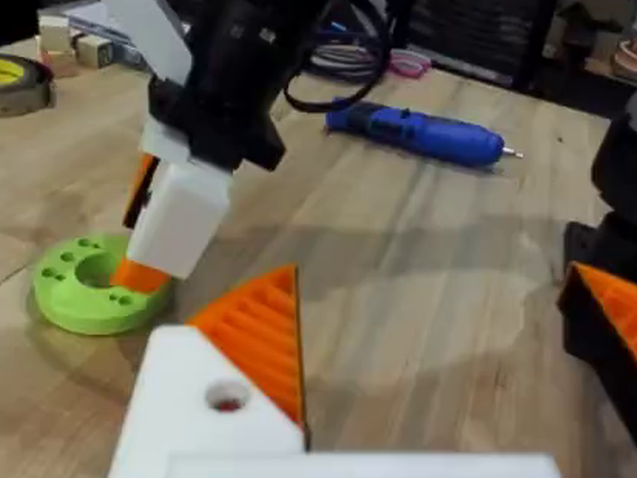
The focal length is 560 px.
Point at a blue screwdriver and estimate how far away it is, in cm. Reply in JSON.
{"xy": [455, 141], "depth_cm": 62.4}
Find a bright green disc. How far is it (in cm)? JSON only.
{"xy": [96, 309], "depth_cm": 35.3}
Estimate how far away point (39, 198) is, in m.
0.465
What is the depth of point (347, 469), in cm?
10.3
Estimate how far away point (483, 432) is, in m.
0.350
